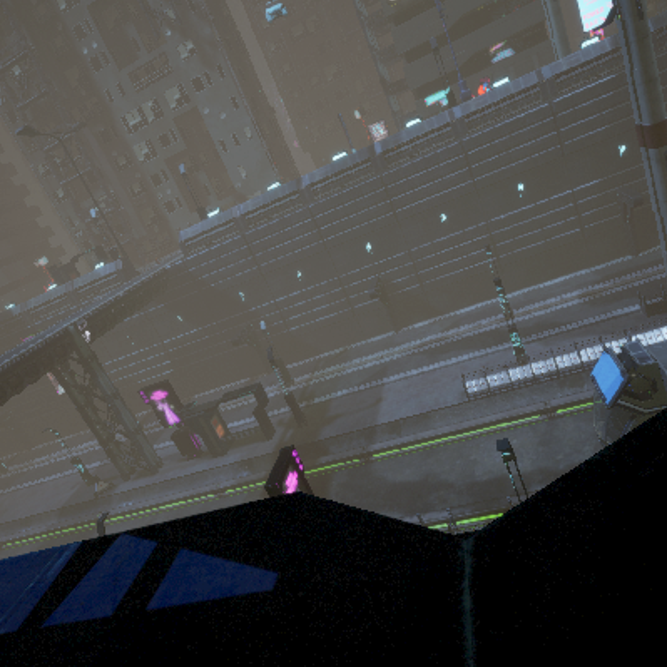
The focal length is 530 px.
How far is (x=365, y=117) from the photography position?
7652cm

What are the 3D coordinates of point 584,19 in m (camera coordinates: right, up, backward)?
(10.96, 13.66, -24.50)

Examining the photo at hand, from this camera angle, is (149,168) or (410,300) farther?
(149,168)

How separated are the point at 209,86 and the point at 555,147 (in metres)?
33.8

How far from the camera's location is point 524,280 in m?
41.4

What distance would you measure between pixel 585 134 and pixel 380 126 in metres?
41.7

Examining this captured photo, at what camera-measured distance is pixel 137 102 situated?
5550 cm

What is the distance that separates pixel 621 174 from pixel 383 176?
633 inches

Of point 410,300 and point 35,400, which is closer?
point 410,300

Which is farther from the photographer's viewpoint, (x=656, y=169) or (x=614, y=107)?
(x=614, y=107)

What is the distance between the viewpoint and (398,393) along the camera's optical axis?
33908mm

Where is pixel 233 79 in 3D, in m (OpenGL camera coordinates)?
(-9.82, 24.47, -53.35)

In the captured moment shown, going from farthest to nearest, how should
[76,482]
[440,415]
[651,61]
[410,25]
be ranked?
[410,25], [76,482], [440,415], [651,61]

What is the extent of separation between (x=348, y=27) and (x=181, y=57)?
88.9 feet

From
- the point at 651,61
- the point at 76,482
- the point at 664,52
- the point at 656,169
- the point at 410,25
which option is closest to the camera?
the point at 651,61

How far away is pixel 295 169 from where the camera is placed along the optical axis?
63636mm

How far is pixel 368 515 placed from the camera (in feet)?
4.18

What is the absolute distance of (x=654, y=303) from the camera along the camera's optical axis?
29.9 m

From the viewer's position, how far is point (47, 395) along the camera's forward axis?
54089mm

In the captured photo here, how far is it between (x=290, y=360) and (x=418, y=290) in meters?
13.1

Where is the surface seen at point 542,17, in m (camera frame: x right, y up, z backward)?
(16.66, 25.07, -44.66)

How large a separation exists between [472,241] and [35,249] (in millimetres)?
61444

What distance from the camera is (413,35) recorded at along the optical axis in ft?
153
